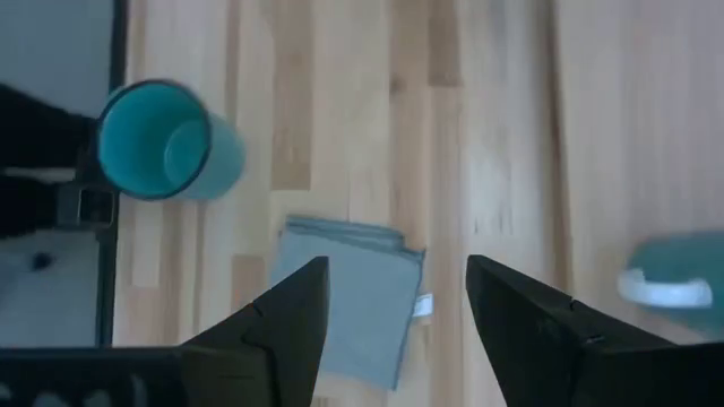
**Question:** distance camera the point at <682, 320>
Options: 308 mm | 507 mm
**Answer:** 308 mm

**Question:** Which is closer to where the photo was taken from, the point at <705, 327> or the point at <284, 181>?
Options: the point at <705, 327> | the point at <284, 181>
**Answer:** the point at <705, 327>

**Question:** Please report the distance between the lens and the point at <664, 32>.
Options: 349 mm | 720 mm
**Answer:** 349 mm

